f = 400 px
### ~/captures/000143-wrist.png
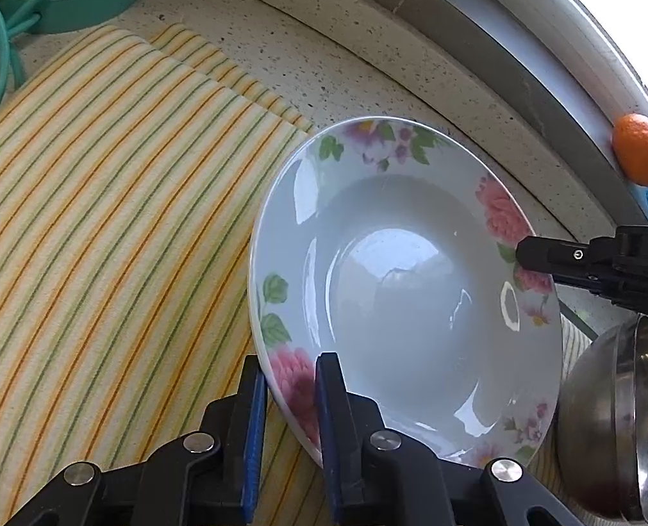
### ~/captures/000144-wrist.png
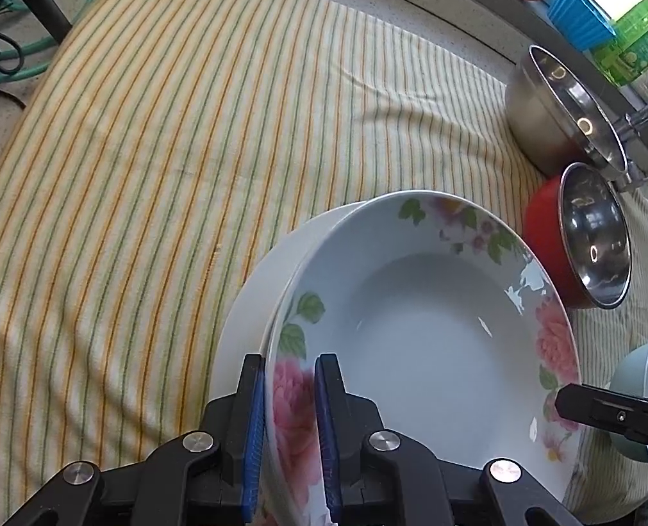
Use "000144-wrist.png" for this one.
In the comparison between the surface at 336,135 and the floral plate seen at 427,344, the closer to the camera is the floral plate seen at 427,344.
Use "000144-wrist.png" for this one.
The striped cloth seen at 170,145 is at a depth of 0.19 meters.
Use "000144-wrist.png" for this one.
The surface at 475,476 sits 0.07 meters from the camera.
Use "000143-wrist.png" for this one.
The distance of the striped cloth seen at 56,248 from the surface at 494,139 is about 0.34 meters.
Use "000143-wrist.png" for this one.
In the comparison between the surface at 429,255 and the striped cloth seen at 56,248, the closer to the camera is the striped cloth seen at 56,248.
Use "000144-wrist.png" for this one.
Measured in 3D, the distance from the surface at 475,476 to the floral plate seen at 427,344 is 0.10 meters.
